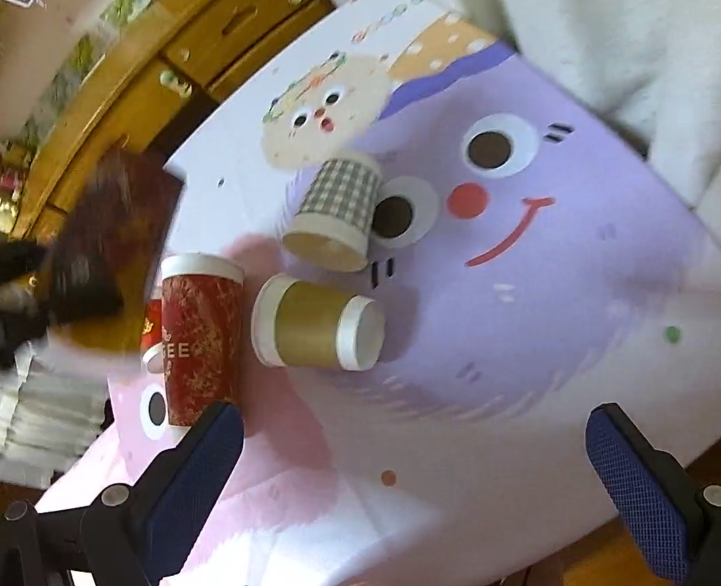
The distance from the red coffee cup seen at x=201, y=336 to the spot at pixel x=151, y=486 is 29.9cm.
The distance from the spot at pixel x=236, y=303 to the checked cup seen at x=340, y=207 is 15.1cm.
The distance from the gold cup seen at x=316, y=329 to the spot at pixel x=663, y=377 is 25.2cm.
